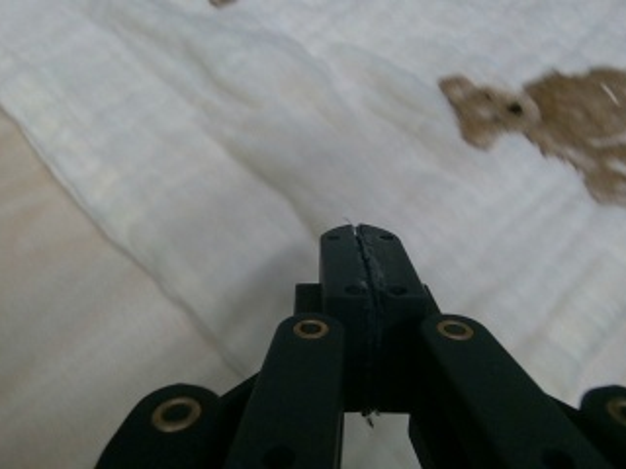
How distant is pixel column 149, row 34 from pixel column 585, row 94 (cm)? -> Straight line: 16.6cm.
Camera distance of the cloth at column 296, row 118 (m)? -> I'd say 0.149m.
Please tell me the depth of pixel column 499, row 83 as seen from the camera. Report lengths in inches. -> Maybe 6.2in.
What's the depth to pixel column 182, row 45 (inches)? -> Its depth is about 6.3in.
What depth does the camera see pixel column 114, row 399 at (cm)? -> It's about 11.6cm away.
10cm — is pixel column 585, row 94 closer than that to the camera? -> no
